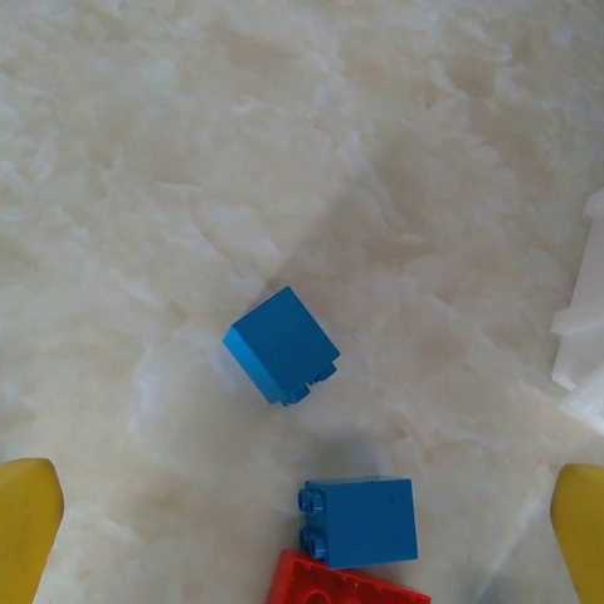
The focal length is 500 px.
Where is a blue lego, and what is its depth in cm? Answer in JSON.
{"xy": [281, 346], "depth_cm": 21.0}
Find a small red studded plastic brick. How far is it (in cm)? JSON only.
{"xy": [303, 579], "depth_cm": 19.8}
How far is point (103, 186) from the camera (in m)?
0.241
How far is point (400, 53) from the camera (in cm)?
31.9
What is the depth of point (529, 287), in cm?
29.6
